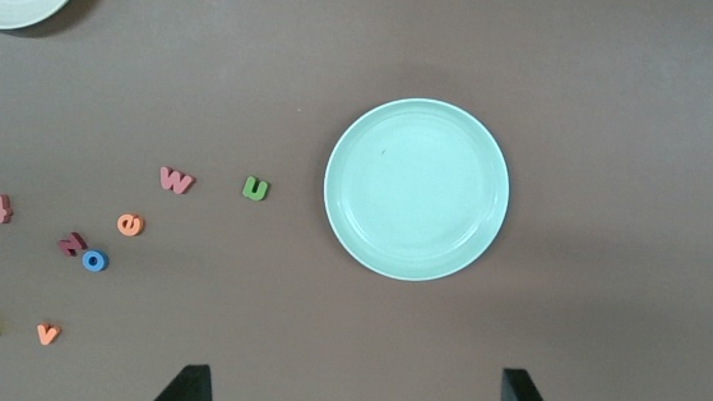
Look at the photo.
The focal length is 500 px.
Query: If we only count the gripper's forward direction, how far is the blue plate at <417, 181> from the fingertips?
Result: 39 centimeters
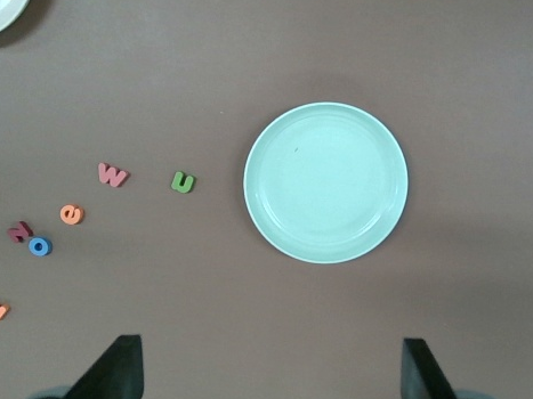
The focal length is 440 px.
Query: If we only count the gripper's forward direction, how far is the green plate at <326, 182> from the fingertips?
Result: 40 centimeters
